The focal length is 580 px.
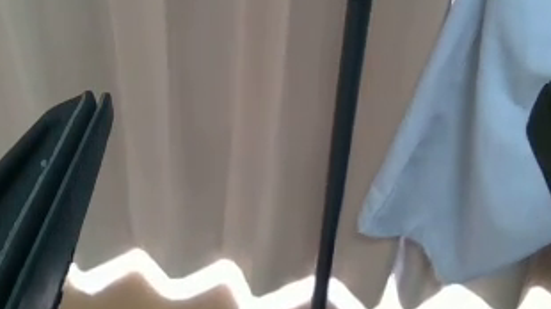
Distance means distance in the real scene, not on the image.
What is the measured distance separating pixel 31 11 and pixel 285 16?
0.391 m

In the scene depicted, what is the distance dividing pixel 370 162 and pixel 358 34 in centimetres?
49.6

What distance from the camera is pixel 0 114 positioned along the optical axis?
1021mm

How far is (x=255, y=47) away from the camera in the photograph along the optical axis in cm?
86.5

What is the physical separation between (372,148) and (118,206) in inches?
20.40

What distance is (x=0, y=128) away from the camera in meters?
1.044

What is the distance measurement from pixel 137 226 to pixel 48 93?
13.19 inches

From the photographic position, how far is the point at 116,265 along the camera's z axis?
48.69 inches

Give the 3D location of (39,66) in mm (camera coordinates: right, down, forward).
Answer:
(-390, -146, 941)

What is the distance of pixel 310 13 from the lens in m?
0.811

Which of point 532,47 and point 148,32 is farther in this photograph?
point 148,32

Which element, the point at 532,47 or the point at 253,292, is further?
the point at 253,292

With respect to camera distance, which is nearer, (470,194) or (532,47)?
(532,47)

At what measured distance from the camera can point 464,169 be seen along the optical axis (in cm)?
84.8

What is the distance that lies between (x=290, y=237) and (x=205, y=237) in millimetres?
174

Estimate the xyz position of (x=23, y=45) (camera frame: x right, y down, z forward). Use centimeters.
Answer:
(-40.1, -17.5, 90.4)

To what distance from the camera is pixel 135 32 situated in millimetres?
866

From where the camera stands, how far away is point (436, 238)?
97.0cm

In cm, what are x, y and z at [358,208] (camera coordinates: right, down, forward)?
(15.1, 9.9, 107.1)

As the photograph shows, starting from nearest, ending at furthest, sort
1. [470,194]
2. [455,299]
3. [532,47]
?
[532,47]
[470,194]
[455,299]

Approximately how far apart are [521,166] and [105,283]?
2.818ft

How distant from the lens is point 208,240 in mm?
1170

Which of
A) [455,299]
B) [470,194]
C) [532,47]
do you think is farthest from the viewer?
[455,299]
